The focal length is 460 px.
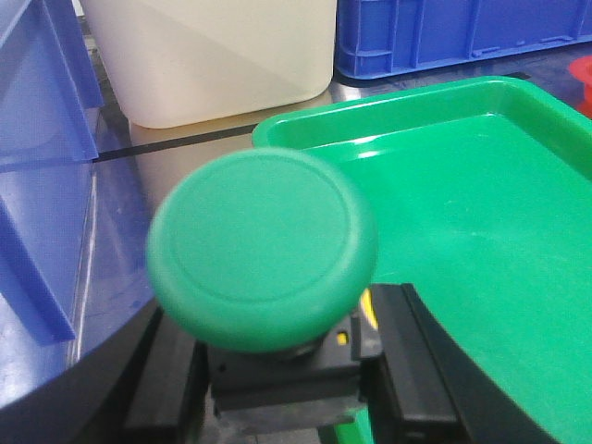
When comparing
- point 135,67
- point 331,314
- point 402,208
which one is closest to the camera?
point 331,314

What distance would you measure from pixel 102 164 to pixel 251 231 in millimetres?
379

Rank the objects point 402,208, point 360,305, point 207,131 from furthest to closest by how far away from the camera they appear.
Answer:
1. point 207,131
2. point 402,208
3. point 360,305

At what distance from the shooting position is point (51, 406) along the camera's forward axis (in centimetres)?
6.9

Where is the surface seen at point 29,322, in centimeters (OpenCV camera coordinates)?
(-12.2, 5.8, 22.2)

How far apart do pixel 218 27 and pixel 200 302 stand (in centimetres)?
37.0

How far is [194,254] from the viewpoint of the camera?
2.77 inches

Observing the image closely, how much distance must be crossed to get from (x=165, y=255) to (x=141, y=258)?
0.871ft

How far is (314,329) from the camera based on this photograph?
0.067 metres

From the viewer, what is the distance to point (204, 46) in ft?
1.321

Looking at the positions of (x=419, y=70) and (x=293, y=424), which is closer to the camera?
(x=293, y=424)

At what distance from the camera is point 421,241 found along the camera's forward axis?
1.011 feet

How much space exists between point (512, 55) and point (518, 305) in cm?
36.8

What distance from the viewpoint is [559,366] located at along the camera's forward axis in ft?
0.766

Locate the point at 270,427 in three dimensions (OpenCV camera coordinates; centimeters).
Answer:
(-0.3, 5.0, 10.2)

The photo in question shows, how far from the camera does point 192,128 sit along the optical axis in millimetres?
453

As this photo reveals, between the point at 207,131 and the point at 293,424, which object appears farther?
the point at 207,131

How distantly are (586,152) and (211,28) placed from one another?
31.3 cm

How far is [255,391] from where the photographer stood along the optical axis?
89 mm

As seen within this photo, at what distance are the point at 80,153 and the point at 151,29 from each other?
0.385ft

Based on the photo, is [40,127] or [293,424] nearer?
[293,424]

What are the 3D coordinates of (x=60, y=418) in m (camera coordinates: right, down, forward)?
(-0.032, 0.031, 0.066)

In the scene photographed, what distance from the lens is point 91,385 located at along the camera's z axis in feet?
0.243
